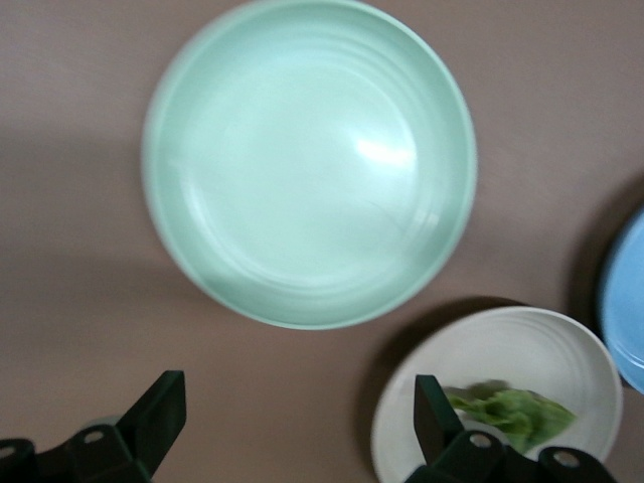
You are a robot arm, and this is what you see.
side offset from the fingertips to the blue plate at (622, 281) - 235 millimeters right
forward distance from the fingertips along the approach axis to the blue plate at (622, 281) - 131 millimeters
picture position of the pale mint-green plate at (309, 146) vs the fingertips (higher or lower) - higher
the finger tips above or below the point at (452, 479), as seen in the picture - above
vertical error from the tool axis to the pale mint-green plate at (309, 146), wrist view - 118 millimeters up
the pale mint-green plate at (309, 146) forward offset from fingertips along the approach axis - 95 millimeters
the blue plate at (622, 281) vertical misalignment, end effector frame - 24 millimeters up
